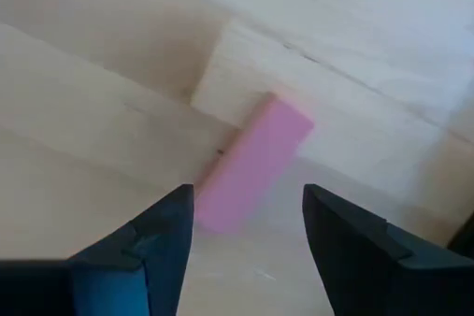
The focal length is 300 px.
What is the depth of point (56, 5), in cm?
13.5
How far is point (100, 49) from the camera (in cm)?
14.3
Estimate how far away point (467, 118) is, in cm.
17.6
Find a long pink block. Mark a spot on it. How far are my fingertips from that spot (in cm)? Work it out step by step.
Where the fingertips would meet: pixel (253, 200), depth ≈ 10.9 cm
Long pink block: pixel (251, 165), depth ≈ 17.1 cm
Forward = object depth − fingertip depth = 17.1 − 10.9 = 6.2 cm
Right of the fingertips ≈ 0.5 cm
Down from the fingertips ≈ -0.9 cm
Distance = √(forward² + right² + down²) = √(6.2² + 0.5² + (-0.9)²) = 6.3 cm
